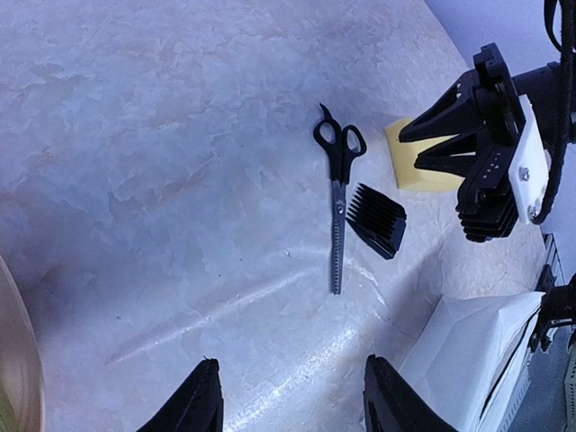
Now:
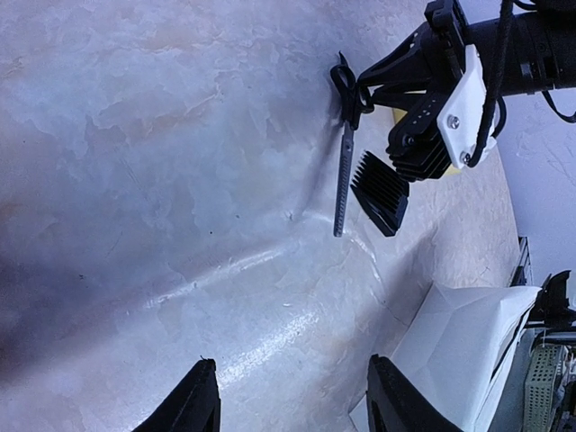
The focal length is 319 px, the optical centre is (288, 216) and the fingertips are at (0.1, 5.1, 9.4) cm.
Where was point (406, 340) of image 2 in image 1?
[413, 353]
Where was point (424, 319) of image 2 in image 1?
[430, 331]
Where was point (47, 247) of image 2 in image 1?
[89, 296]
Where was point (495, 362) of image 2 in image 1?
[497, 368]
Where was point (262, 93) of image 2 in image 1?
[254, 149]
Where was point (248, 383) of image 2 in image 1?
[260, 396]
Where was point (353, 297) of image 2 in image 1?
[355, 318]
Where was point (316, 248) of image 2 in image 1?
[315, 279]
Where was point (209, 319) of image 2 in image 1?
[223, 345]
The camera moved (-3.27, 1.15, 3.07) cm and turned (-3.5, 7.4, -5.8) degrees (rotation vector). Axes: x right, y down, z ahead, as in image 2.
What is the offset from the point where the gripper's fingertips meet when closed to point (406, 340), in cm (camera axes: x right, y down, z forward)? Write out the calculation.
In image 1: (413, 353)
Lens distortion: noticeable, but triangulation still works here
With the camera's turn undone = (413, 353) rotated by (3.5, -7.4, 5.8) degrees = (353, 335)
Parallax in x = 353 - 406 = -53 px
Pixels from centre = 353 - 288 = 65 px
Depth = (focal length * move right - pixels from centre * move ahead) / parallax = (319 * (-3.27) - 65 * 3.07) / (-53) = (-1043.13 - 199.55) / (-53) = -1242.68 / (-53) = 23.4 cm
Right of the camera ~ 9.5 cm
Down from the camera ~ 10.1 cm
From the fingertips = (right, down, depth) - fingertips = (9.5, 10.1, 23.4) - (0.1, 5.1, 9.4) = (9.4, 5.0, 14.0) cm
Would closing now pinch that exact spot? no
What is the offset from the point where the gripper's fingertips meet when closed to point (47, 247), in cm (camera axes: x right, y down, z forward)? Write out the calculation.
In image 1: (89, 296)
Lens distortion: too large to triangulate
Depth ~ 11.6 cm
Right of the camera ~ -11.1 cm
Down from the camera ~ 1.4 cm
From the fingertips = (right, down, depth) - fingertips = (-11.1, 1.4, 11.6) - (0.1, 5.1, 9.4) = (-11.2, -3.7, 2.2) cm
Would closing now pinch that exact spot? no
